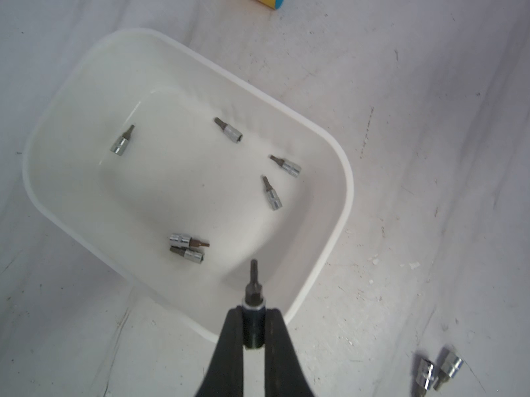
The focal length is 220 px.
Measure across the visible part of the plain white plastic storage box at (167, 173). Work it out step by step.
Actual size ≈ 24.7 cm
Opposite edges: (51, 102), (321, 268)
Size in pixels = √((321 - 51)² + (268 - 102)²) = 317 px
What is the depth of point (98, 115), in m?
0.217
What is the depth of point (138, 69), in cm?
21.6
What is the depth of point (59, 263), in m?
0.234
